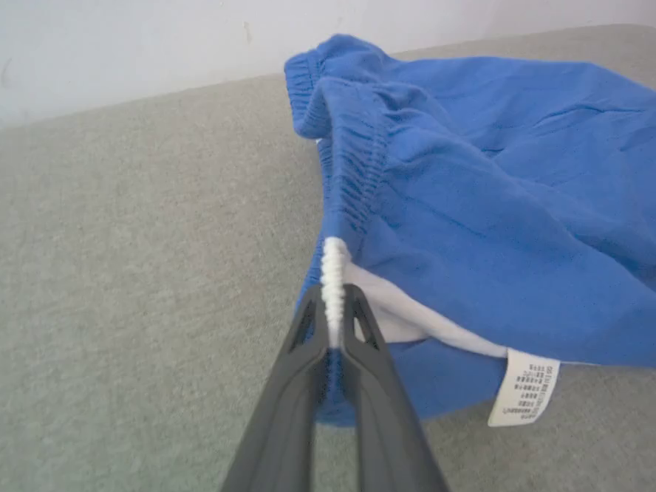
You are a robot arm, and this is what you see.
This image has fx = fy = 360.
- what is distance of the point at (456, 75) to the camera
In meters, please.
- 0.210 meters
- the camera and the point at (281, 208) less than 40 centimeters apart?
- yes
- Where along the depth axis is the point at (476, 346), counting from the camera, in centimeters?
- 12.4 centimeters
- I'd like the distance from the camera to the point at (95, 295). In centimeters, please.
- 16.8 centimeters
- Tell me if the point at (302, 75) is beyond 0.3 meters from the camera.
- no
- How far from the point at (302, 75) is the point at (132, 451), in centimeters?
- 17.1 centimeters
